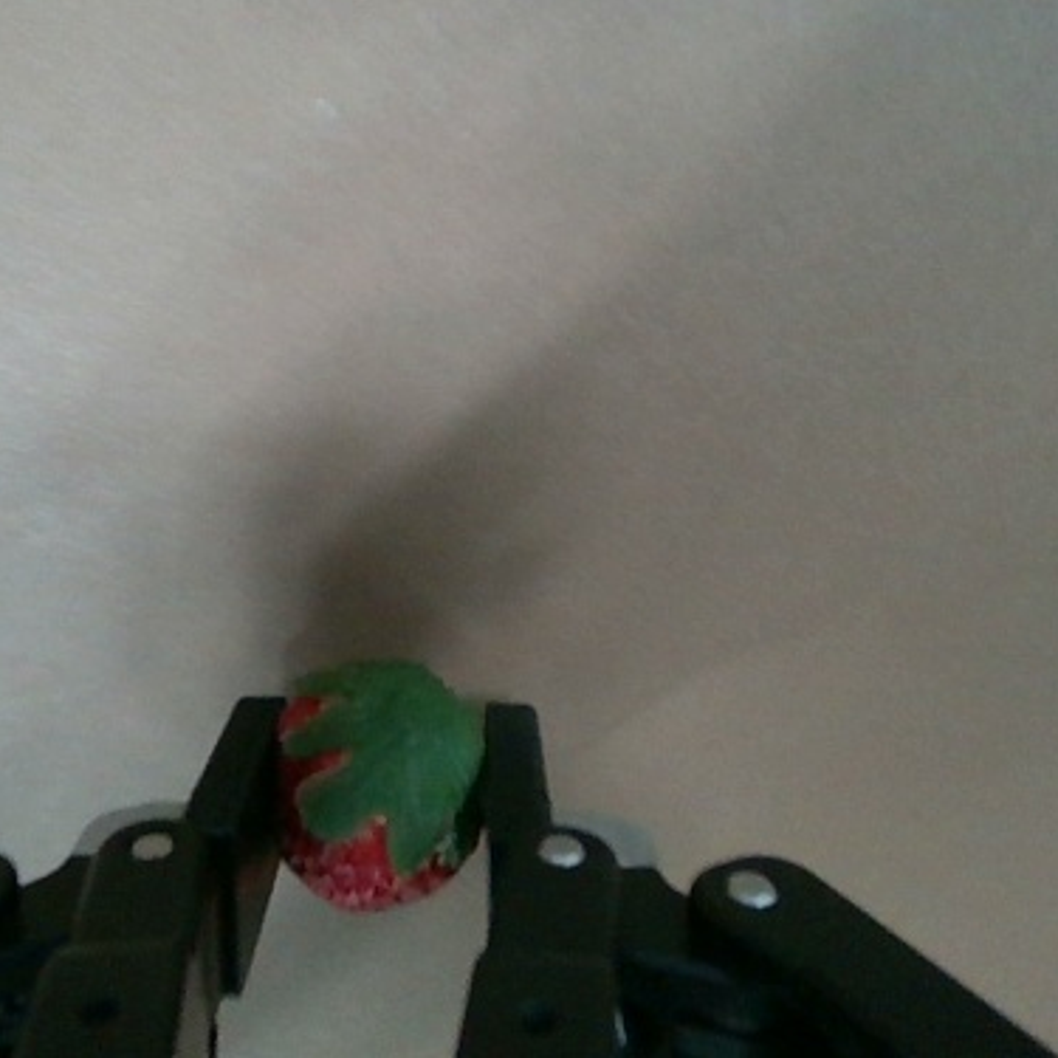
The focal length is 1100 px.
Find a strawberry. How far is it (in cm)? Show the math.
Position in the image: (382, 797)
Edges: (382, 661), (382, 907)
Span in pixels = 907 − 661 = 246 px
Physical span ≈ 3.2 cm
Distance = focal length × physical span / span in pixels = 1100 × 3.2 / 246 = 14.3 cm
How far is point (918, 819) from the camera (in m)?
0.170
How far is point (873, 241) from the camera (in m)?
0.149
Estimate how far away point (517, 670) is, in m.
0.162
